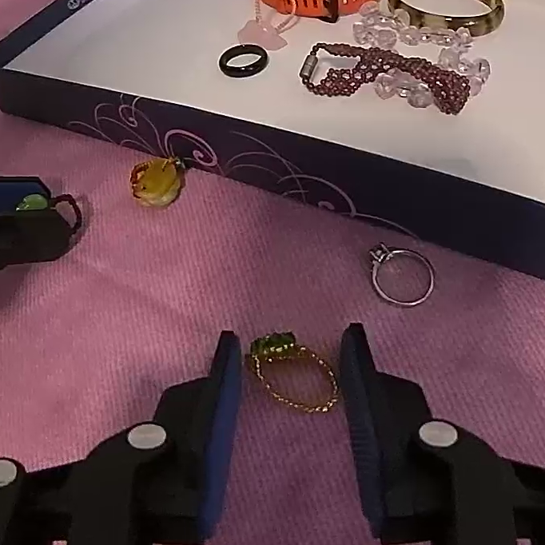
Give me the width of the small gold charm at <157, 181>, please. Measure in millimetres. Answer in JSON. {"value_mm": 20}
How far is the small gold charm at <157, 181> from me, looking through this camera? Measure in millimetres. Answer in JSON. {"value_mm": 167}
